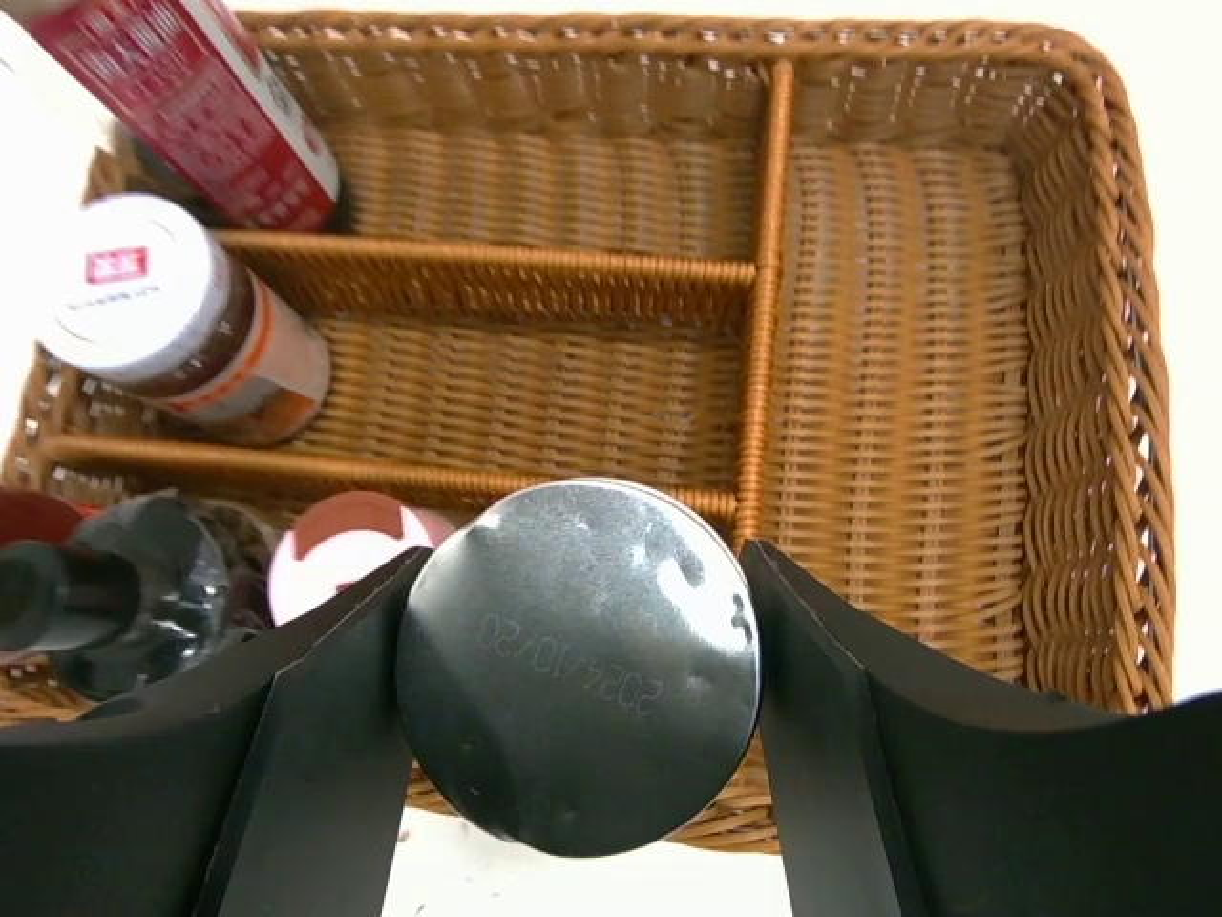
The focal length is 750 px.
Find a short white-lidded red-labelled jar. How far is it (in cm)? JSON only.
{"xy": [159, 314], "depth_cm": 23.2}
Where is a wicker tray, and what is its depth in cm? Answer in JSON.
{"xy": [808, 277], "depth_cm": 31.8}
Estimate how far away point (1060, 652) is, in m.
0.255
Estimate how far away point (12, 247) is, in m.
0.367
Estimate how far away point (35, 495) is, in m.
0.219
